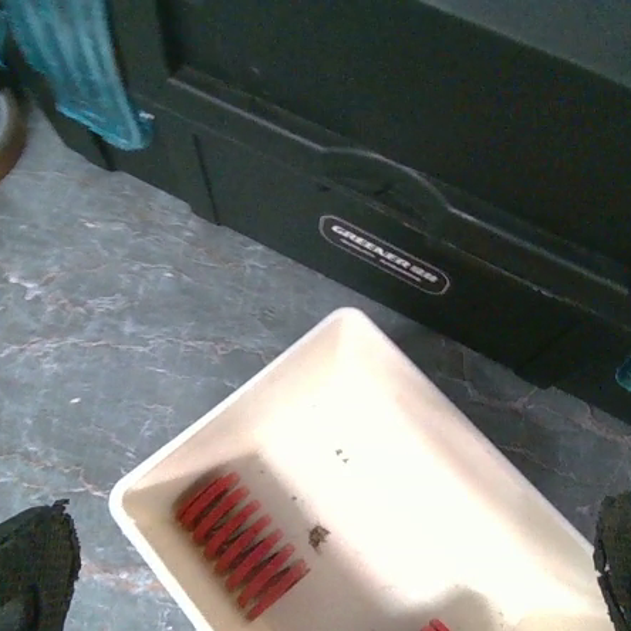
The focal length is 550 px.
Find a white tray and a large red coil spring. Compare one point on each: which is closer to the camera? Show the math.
White tray: pixel (343, 439), depth ≈ 25.3 cm
Large red coil spring: pixel (216, 512), depth ≈ 21.2 cm
Comparison: 21.2 < 25.3
Closer to the camera: large red coil spring
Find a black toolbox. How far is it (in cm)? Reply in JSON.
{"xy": [549, 188], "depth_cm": 15.5}
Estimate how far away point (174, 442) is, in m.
0.18
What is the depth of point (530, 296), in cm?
20.0
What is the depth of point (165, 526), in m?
0.20
